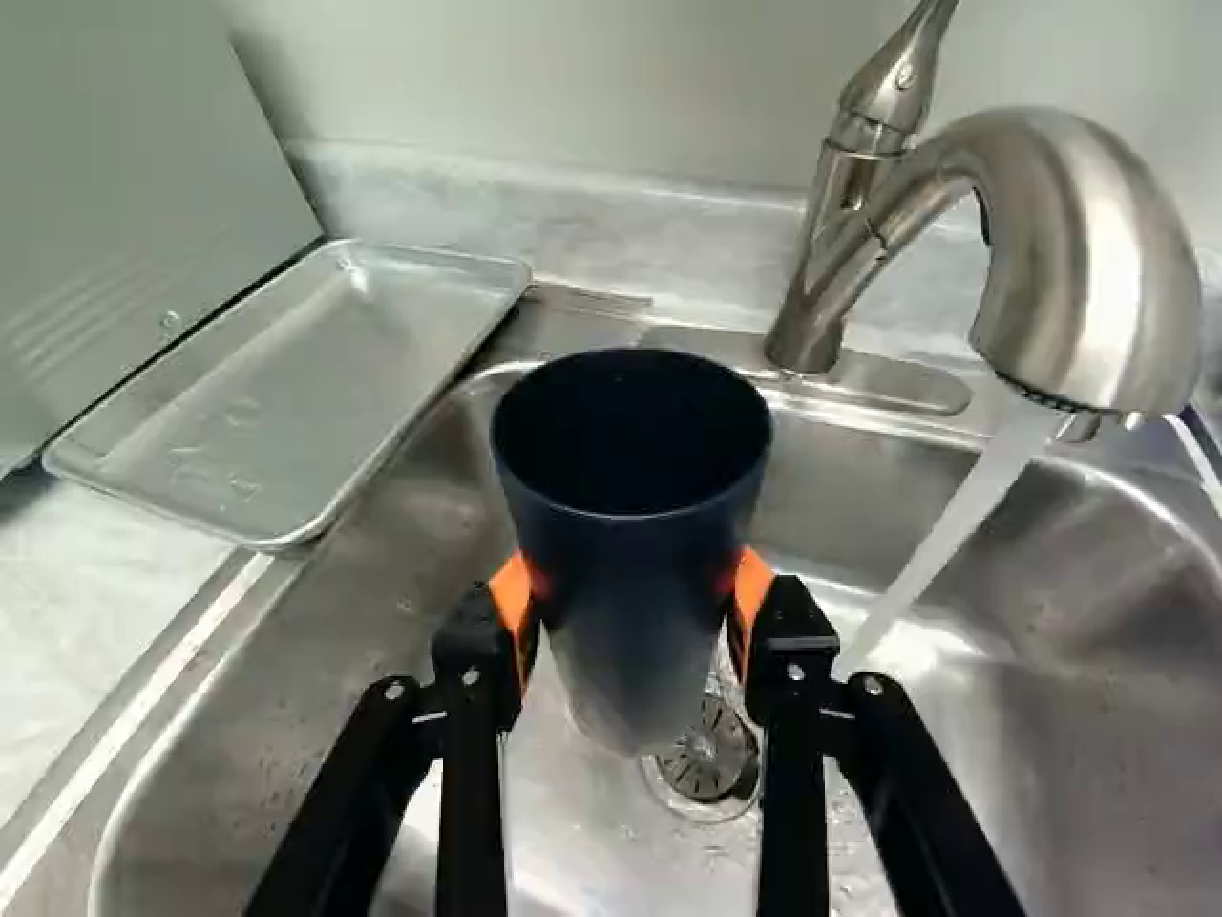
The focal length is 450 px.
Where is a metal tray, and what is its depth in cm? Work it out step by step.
Location: (243, 438)
Edge pixels: (150, 510), (491, 260)
Size in the image = √((491 − 150)² + (510 − 260)²) = 423 px
Physical size ≈ 33.1 cm
Distance from the camera = focal length × physical size ÷ size in the image = 450 × 33.1 ÷ 423 = 35.2 cm
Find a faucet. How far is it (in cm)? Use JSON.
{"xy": [1089, 319], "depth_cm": 10.8}
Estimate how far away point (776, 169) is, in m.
0.365
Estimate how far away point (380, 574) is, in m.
0.335
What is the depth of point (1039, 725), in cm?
35.9
